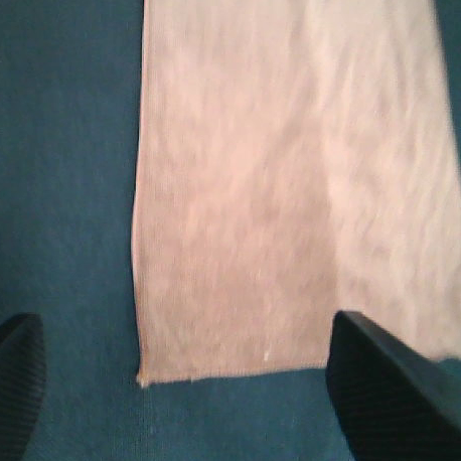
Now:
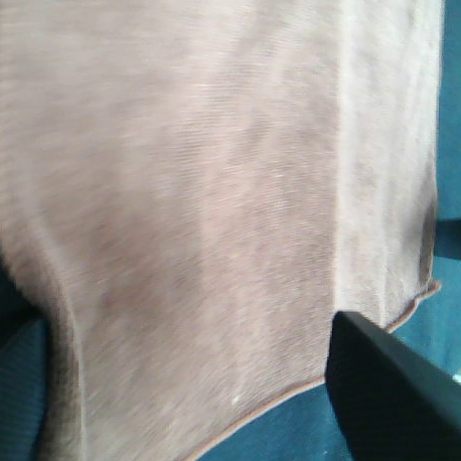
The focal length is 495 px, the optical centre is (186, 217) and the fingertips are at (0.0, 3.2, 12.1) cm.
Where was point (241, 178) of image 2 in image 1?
[261, 234]
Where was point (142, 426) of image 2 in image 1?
[202, 340]
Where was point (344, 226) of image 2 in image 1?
[348, 271]
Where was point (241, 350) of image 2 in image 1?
[269, 328]
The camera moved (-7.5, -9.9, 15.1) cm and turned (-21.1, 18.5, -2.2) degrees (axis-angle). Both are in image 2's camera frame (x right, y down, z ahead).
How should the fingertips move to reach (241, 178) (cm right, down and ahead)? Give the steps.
Same point in image 1: (261, 234)
Lens distortion: small
Corrected for the turn = (261, 234) rotated by (21.1, -18.5, 2.2) degrees = (101, 43)
Shift in x = 101 − 241 = -140 px
Pixels from centre = 101 − 186 = -85 px
Depth = (focal length × move right − pixels from centre × move ahead) ÷ shift = (495 × (-7.5) − (-85) × 15.1) ÷ (-140) = (-3712.5 − (-1283.5)) ÷ (-140) = -2429 ÷ (-140) = 17.4 cm
Right of the camera = (x − centre x) × depth ÷ focal length = (241 − 186) × 17.4 ÷ 495 = 1.9 cm
Down from the camera = (y − centre y) × depth ÷ focal length = (178 − 217) × 17.4 ÷ 495 = -1.4 cm
From the fingertips = (right, down, depth) − fingertips = (1.9, -1.4, 17.4) − (0.0, 3.2, 12.1) = (1.9, -4.6, 5.3) cm
Would closing now pinch that exact spot? no
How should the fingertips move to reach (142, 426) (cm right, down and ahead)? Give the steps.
Same point in image 1: (202, 340)
Lens distortion: small
Corrected for the turn = (202, 340) rotated by (21.1, -18.5, 2.2) degrees = (36, 152)
Shift in y = 152 − 426 = -274 px
Pixels from centre = 152 − 217 = -65 px
Depth = (focal length × move down − pixels from centre × move ahead) ÷ shift = (495 × (-9.9) − (-65) × 15.1) ÷ (-274) = (-4900.5 − (-981.5)) ÷ (-274) = -3919 ÷ (-274) = 14.3 cm
Right of the camera = (x − centre x) × depth ÷ focal length = (142 − 186) × 14.3 ÷ 495 = -1.3 cm
Down from the camera = (y − centre y) × depth ÷ focal length = (426 − 217) × 14.3 ÷ 495 = 6.0 cm
From the fingertips = (right, down, depth) − fingertips = (-1.3, 6.0, 14.3) − (0.0, 3.2, 12.1) = (-1.3, 2.8, 2.2) cm
Would closing now pinch that exact spot? no
